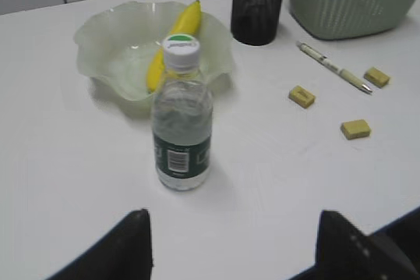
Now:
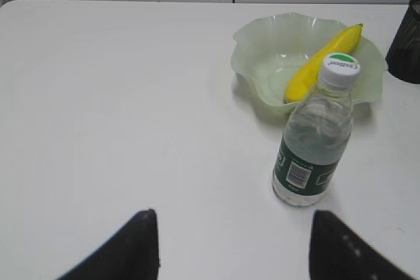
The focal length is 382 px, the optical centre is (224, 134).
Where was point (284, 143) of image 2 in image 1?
[155, 134]
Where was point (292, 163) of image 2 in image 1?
[169, 151]
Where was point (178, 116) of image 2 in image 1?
[37, 139]
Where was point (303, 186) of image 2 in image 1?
[186, 169]
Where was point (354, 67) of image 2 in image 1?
[194, 45]
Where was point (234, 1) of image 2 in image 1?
[66, 2]
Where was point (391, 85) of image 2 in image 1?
[242, 51]
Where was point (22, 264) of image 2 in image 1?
out of view
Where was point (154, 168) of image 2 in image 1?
[26, 203]
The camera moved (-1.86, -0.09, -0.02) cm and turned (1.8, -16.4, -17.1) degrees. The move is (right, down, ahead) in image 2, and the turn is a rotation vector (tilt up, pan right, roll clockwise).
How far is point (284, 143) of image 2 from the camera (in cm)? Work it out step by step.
In image 1: (155, 134)
Lens distortion: small
With the camera's turn undone = (155, 134) rotated by (-1.8, 16.4, 17.1) degrees = (265, 142)
Parallax in x = 265 - 284 = -19 px
Pixels from centre = 265 - 224 = 41 px
Depth = (focal length * move right - pixels from centre * move ahead) / parallax = (382 * (-1.86) - 41 * (-0.02)) / (-19) = (-710.52 - (-0.82)) / (-19) = -709.7 / (-19) = 37.4 cm
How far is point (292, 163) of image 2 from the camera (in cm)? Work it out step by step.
In image 1: (169, 151)
Lens distortion: small
With the camera's turn undone = (169, 151) rotated by (-1.8, 16.4, 17.1) degrees = (273, 162)
Parallax in x = 273 - 292 = -19 px
Pixels from centre = 273 - 224 = 49 px
Depth = (focal length * move right - pixels from centre * move ahead) / parallax = (382 * (-1.86) - 49 * (-0.02)) / (-19) = (-710.52 - (-0.98)) / (-19) = -709.54 / (-19) = 37.3 cm
